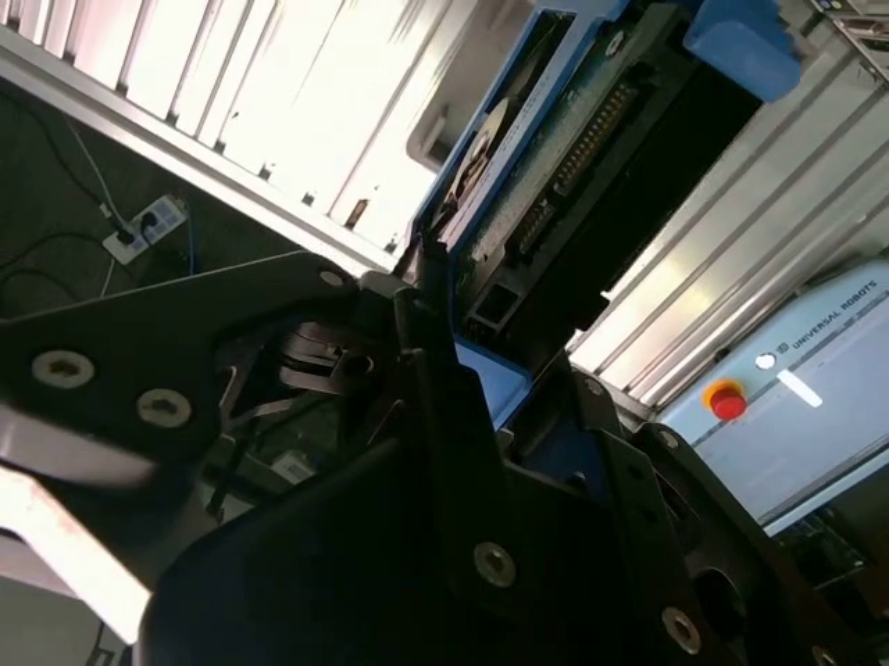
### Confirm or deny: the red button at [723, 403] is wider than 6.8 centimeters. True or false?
false

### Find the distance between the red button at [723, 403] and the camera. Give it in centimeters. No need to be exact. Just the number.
50

